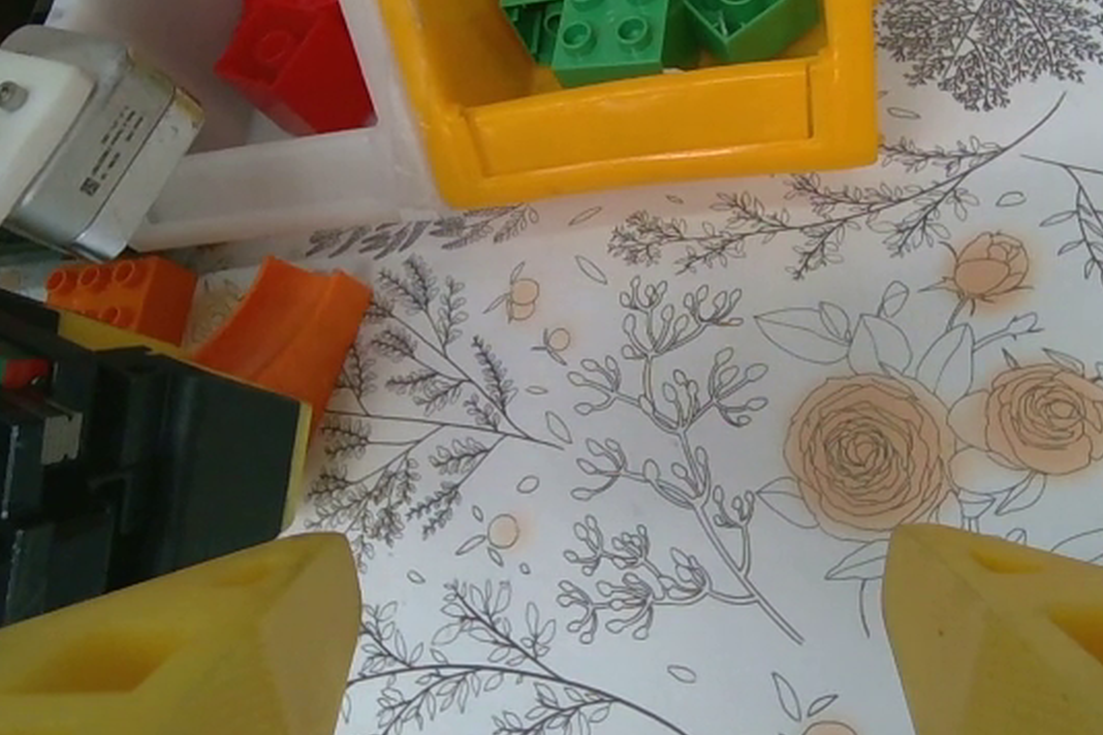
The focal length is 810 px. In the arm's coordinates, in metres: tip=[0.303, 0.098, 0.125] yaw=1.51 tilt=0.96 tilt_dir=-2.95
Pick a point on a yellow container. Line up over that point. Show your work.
Yellow container: at (511, 137)
Going straight down, the gripper lands at: (777, 621)
Offset right in the image ≈ -0.051 m
Offset up in the image ≈ 0.119 m
Image right, in the arm's axes = (cos(yaw), sin(yaw)) = (cos(1.51), sin(1.51)) = (0.061, 0.998)
Image up, in the arm's axes = (-sin(yaw), cos(yaw)) = (-0.998, 0.061)
Move = offset right × image right + offset up × image up = -0.051 × (0.061, 0.998) + 0.119 × (-0.998, 0.061) = (-0.122, -0.044) m
New position = tip + move = (0.303, 0.098) + (-0.122, -0.044) = (0.181, 0.054) m
Distance to move = √((-0.122)² + (-0.044)²) = 0.130 m
Lined up already (within 0.02 m)? 0.130 ≥ 0.02, so no
